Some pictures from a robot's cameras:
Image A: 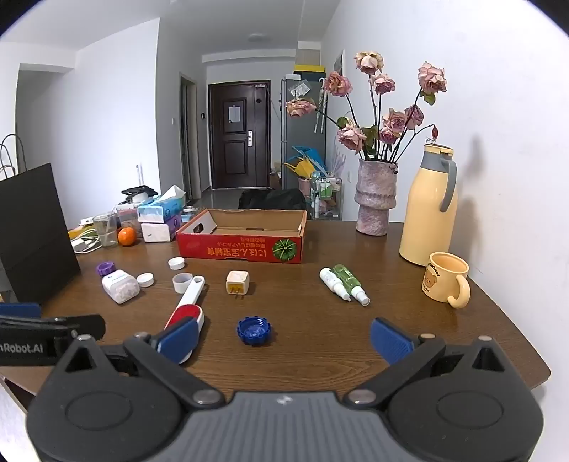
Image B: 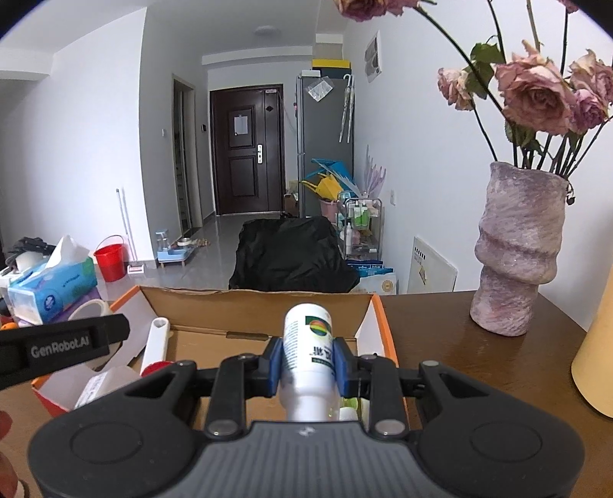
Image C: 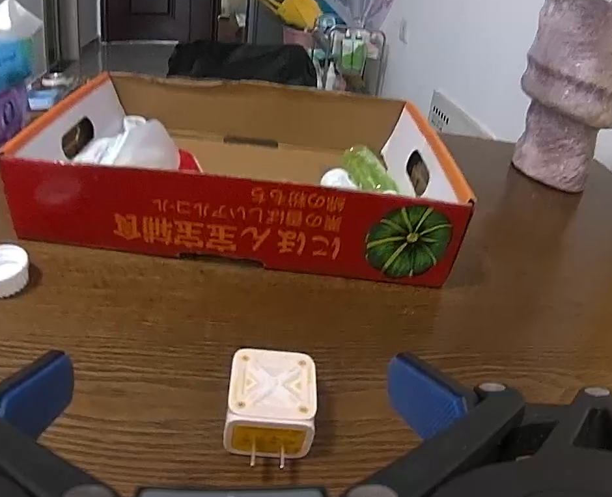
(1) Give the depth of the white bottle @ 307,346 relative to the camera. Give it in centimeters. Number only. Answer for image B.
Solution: 13
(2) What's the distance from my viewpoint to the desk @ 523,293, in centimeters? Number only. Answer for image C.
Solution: 36
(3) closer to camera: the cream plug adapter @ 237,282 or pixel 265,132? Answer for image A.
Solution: cream plug adapter @ 237,282
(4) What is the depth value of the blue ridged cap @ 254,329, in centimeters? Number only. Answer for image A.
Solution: 43
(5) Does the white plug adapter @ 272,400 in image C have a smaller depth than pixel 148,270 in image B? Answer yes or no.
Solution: yes
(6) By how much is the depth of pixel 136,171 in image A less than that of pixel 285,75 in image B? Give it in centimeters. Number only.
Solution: 95
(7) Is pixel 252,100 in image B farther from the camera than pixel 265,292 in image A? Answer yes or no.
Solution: yes
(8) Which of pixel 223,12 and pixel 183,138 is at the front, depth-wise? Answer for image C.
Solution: pixel 183,138
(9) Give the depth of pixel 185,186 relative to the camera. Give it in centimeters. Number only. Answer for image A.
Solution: 384
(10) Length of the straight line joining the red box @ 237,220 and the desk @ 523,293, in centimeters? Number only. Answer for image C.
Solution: 23
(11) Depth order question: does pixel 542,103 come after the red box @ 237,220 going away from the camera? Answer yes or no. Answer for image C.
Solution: yes
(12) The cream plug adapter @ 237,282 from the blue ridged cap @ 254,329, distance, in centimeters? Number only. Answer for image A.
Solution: 12
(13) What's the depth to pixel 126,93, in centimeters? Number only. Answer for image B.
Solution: 182
